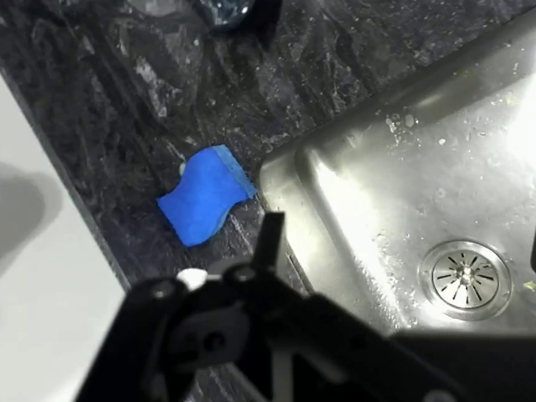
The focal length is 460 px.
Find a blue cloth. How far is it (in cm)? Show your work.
Location: (214, 187)
Endpoints: (183, 172), (226, 217)
Size in pixels = √((226 - 183)² + (217 - 172)²) = 62 px
Real size ≈ 6.8 cm
Distance from the camera = focal length · real size / size in pixels = 460 · 6.8 / 62 = 50.5 cm
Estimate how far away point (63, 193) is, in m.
0.46
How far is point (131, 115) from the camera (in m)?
0.53
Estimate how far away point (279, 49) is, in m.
0.45
